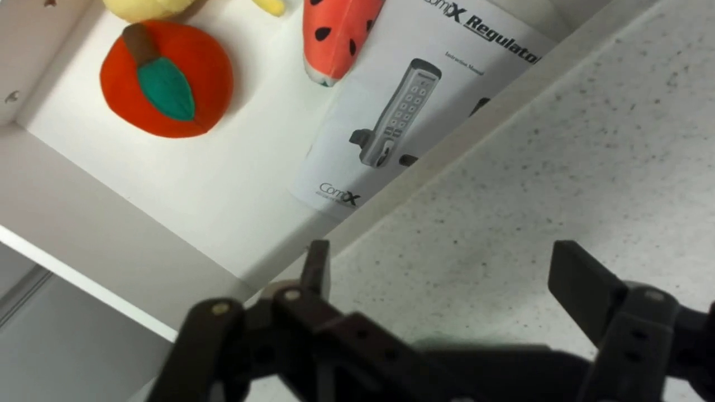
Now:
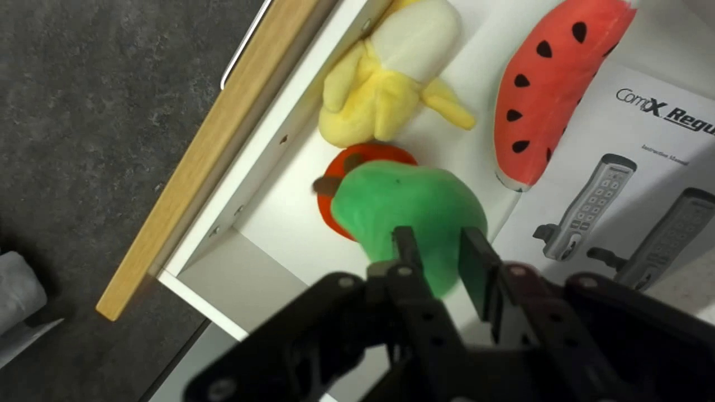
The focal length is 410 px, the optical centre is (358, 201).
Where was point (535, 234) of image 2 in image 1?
[351, 139]
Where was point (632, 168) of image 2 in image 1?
[437, 76]
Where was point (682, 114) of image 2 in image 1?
[479, 22]
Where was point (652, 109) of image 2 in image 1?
[454, 15]
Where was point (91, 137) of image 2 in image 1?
out of view
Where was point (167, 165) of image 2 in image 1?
out of view
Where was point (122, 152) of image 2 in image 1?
out of view
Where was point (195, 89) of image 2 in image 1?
out of view
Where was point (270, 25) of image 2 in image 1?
out of view
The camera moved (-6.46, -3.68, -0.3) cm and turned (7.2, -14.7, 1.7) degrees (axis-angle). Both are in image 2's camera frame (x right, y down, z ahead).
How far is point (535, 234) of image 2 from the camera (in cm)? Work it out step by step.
Match in image 1: (351, 139)
Lens distortion: small
Without the rotation = (351, 139) rotated by (-7.2, 14.7, -1.7) degrees = (457, 189)
Shift in x = 457 − 535 = -78 px
Pixels from centre = 457 − 358 = 99 px
Depth = (focal length × move right − pixels from centre × move ahead) ÷ shift = (410 × (-6.46) − 99 × (-0.3)) ÷ (-78) = (-2648.6 − (-29.7)) ÷ (-78) = -2618.9 ÷ (-78) = 33.6 cm
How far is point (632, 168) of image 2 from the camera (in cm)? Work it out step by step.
Match in image 1: (437, 76)
Lens distortion: small
Without the rotation = (437, 76) rotated by (-7.2, 14.7, -1.7) degrees = (547, 119)
Shift in x = 547 − 632 = -85 px
Pixels from centre = 547 − 358 = 189 px
Depth = (focal length × move right − pixels from centre × move ahead) ÷ shift = (410 × (-6.46) − 189 × (-0.3)) ÷ (-85) = (-2648.6 − (-56.7)) ÷ (-85) = -2591.9 ÷ (-85) = 30.5 cm
